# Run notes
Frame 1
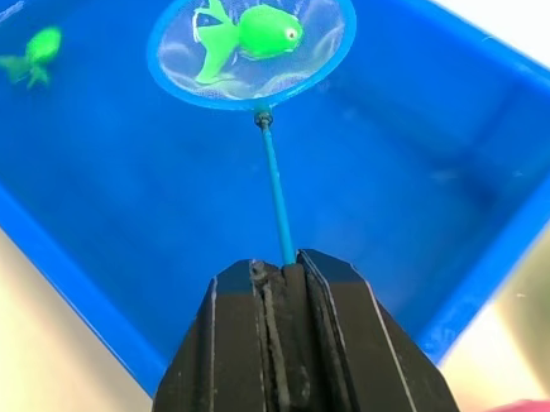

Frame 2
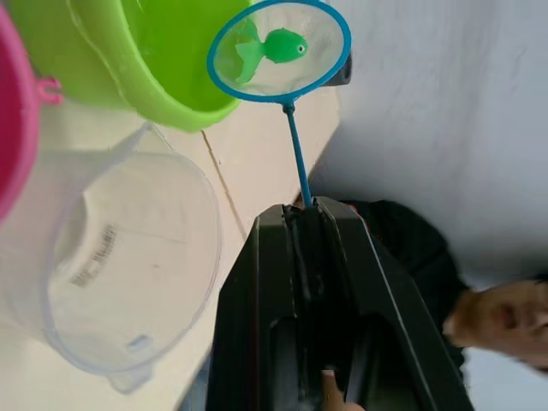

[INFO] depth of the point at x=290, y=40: 18 centimeters.
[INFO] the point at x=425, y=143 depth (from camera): 66 centimeters.
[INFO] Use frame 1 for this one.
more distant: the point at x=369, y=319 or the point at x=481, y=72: The point at x=481, y=72.
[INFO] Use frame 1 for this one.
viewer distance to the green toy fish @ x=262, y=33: 19 centimeters.
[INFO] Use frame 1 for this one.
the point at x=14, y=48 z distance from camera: 27 centimeters.
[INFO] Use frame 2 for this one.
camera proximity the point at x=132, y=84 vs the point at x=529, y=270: The point at x=132, y=84.
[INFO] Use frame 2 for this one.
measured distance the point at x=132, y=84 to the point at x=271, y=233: 14 centimeters.
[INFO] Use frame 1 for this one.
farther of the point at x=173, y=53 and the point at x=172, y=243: The point at x=172, y=243.
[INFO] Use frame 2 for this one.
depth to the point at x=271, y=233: 7 centimeters.
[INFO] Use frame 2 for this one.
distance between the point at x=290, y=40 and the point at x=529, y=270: 96 centimeters.
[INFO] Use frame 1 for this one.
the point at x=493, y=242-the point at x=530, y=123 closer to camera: The point at x=493, y=242.
